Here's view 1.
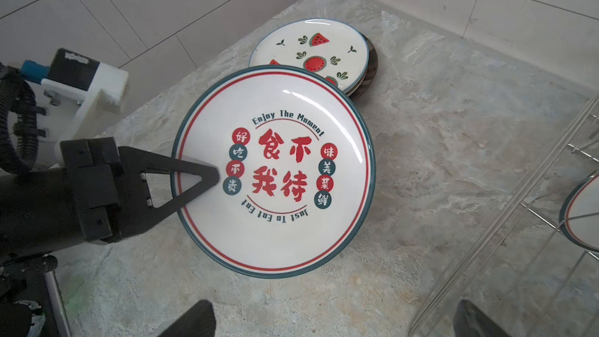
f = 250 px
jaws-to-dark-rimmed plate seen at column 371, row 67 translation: Right: 3 inches, up: 2 inches, forward: 15 inches
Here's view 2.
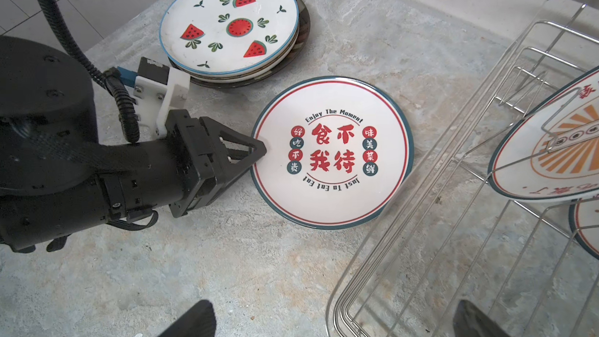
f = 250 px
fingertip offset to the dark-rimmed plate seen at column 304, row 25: Left: 1 inch, up: 4 inches, forward: 15 inches
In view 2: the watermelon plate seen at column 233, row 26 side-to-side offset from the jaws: Left: 6 inches
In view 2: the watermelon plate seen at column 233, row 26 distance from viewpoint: 15 inches
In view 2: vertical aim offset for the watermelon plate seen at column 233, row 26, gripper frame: Up: 4 inches
